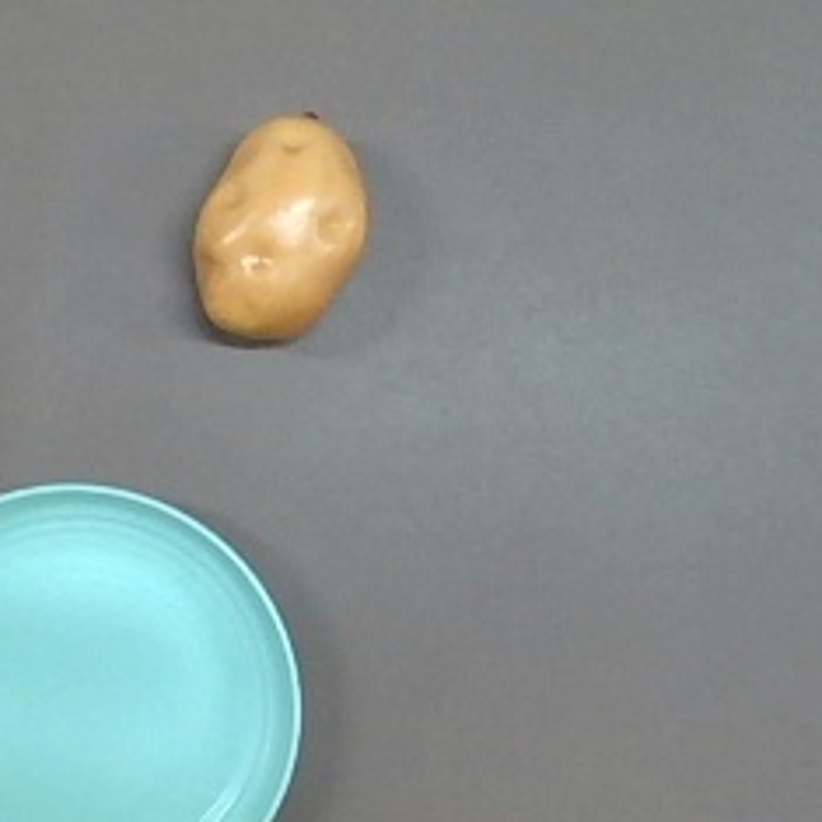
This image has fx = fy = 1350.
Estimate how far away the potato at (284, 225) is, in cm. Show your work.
Actual size: about 9.0 cm
Edges: (221, 331), (338, 136)
Size in pixels = sqrt((338 - 221)^2 + (331 - 136)^2) = 227 px
Distance from the camera = focal length * actual size / size in pixels = 1350 * 9.0 / 227 = 53.5 cm
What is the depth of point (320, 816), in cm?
61.5
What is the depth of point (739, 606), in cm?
60.2
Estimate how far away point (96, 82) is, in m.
0.58
